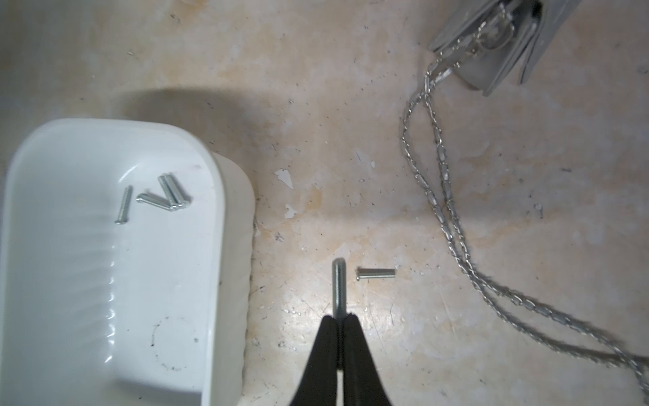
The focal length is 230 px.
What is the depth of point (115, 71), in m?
0.223
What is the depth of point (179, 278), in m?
0.212
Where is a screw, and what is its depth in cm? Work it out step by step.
Location: (122, 217)
Edge pixels: (120, 224), (132, 186)
Apparent span = sqrt((132 - 120)**2 + (224 - 186)**2) = 40 px
True span ~ 3.6 cm
Distance from the camera = focal length * true span / apparent span = 230 * 3.6 / 40 = 20.7 cm
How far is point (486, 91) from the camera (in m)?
0.156
